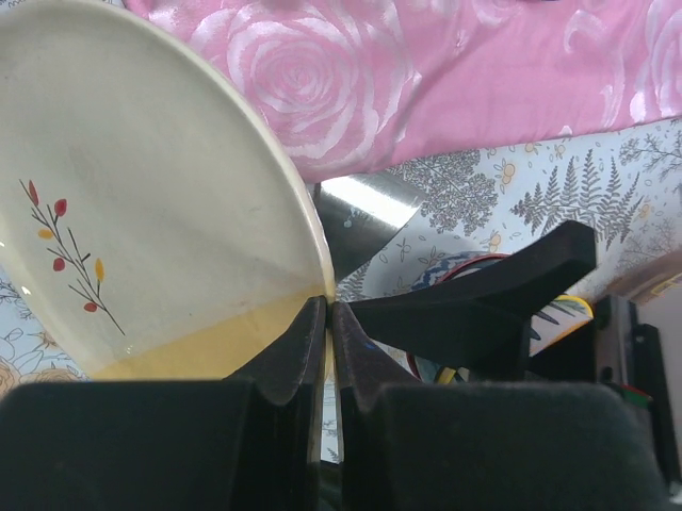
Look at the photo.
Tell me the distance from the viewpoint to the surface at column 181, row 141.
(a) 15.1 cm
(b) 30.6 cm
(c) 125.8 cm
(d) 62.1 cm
a
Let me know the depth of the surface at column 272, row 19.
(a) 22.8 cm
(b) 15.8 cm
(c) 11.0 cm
a
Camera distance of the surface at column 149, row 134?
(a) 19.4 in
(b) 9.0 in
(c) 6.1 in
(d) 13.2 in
c
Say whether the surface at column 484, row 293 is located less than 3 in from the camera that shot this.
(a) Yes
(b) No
b
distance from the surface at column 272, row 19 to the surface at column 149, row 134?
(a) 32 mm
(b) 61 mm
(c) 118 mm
c
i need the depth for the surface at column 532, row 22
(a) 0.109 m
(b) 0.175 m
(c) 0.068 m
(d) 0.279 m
d
